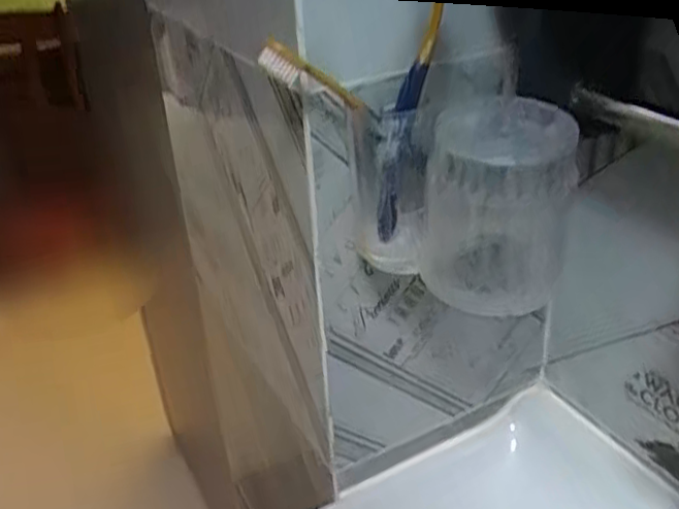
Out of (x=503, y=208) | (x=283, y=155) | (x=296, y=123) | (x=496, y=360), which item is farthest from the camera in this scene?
(x=496, y=360)

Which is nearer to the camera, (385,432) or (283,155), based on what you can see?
(283,155)

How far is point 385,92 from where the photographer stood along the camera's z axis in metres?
0.447

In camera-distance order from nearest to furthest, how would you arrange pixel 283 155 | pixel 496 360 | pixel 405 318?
pixel 283 155
pixel 405 318
pixel 496 360

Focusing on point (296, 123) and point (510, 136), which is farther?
point (296, 123)

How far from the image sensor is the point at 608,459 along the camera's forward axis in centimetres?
56.8

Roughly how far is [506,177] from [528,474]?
32.7cm

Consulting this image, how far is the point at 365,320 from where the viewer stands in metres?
0.506

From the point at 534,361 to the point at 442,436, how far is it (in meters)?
0.104

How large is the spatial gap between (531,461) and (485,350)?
9.7cm

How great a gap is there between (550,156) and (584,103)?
12.5cm

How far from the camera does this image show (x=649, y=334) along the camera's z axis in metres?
0.511

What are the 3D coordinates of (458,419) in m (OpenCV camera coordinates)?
(0.100, 0.139, 0.606)

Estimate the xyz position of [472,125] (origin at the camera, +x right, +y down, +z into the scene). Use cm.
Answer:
(6.7, -6.5, 36.3)

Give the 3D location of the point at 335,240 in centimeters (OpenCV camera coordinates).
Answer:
(-0.2, -0.9, 46.4)

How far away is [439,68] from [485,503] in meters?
0.340

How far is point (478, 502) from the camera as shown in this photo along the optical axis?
56.8 cm

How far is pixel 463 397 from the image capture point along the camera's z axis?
60.3cm

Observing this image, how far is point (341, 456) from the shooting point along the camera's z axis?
55.3cm

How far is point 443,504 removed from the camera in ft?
1.860

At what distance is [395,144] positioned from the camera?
396mm

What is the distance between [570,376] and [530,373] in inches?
1.50
